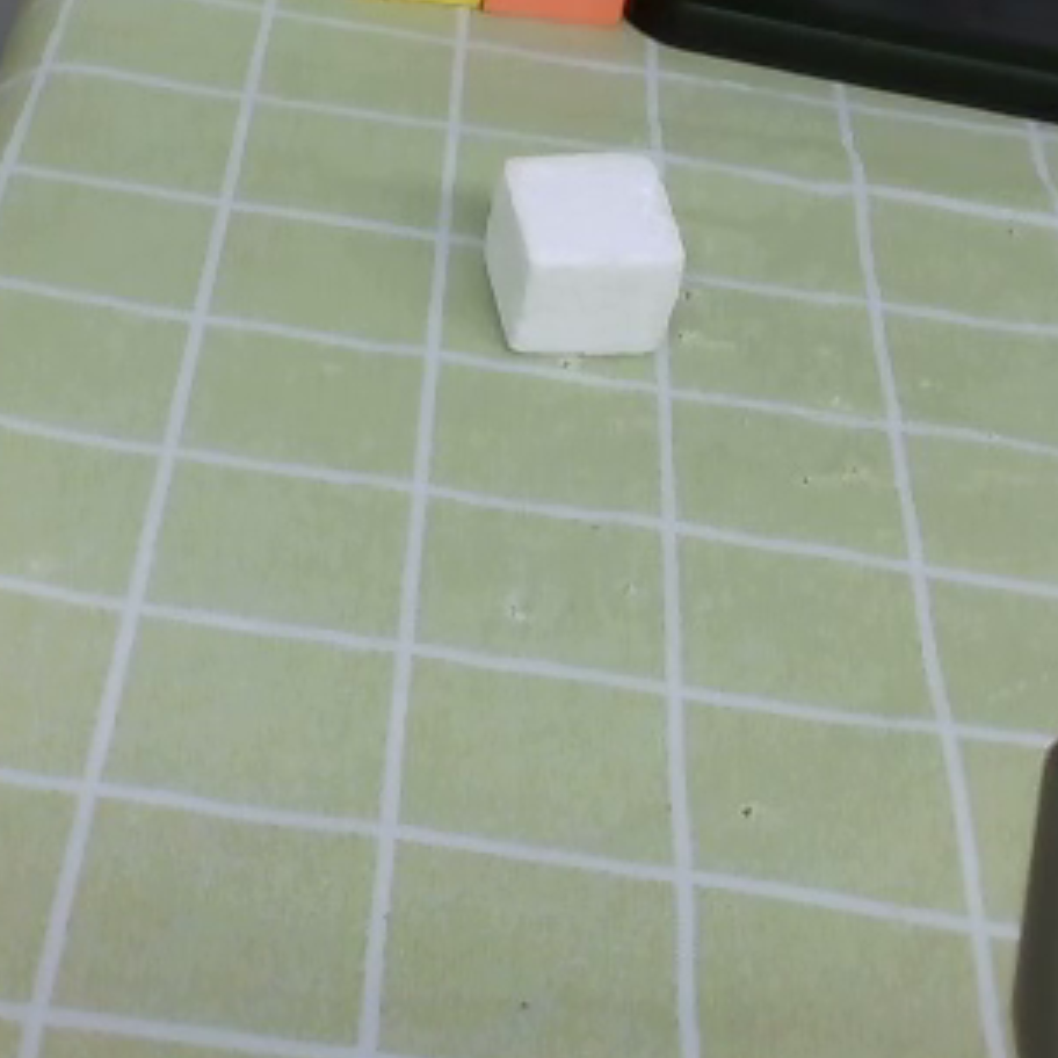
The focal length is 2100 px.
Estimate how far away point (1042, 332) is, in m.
0.487
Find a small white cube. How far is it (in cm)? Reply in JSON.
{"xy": [582, 234], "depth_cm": 44.0}
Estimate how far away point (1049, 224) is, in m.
0.521
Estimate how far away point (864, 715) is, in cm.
38.8
